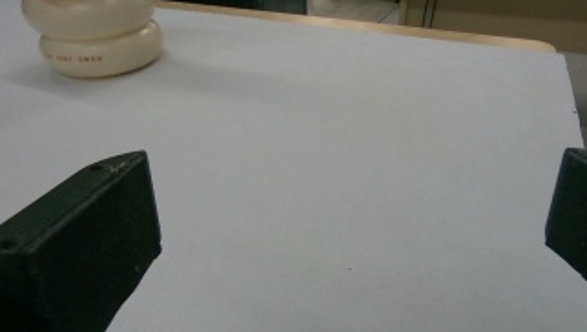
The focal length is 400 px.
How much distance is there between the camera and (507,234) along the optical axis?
0.181 metres

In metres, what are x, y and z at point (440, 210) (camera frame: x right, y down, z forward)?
(0.076, 0.023, 0.198)

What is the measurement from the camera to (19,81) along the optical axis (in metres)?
0.364

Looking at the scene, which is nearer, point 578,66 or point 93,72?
point 93,72

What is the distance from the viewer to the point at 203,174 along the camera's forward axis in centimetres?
23.7

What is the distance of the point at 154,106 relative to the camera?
0.312m

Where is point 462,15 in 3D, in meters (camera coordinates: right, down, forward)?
(0.615, -0.548, 1.400)

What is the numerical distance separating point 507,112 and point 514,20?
4.268 ft

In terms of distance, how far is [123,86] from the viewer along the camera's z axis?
0.346m

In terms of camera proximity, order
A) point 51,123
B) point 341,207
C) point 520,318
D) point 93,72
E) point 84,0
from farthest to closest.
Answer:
point 93,72
point 84,0
point 51,123
point 341,207
point 520,318

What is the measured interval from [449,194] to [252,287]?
114 mm

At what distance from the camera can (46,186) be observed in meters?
0.235

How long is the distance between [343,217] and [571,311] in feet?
0.341

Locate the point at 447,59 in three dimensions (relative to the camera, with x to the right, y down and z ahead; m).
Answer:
(0.145, -0.100, 0.361)

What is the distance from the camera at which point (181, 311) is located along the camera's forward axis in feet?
0.534

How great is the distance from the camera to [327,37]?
0.429 meters

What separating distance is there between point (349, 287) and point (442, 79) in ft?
0.748

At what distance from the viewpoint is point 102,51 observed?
34.3cm

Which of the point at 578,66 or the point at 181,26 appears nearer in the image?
the point at 181,26

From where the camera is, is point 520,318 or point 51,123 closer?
point 520,318

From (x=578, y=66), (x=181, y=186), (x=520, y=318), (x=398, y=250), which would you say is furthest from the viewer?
(x=578, y=66)

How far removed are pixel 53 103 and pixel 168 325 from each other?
24.4 centimetres

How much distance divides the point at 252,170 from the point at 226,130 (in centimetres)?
5.3
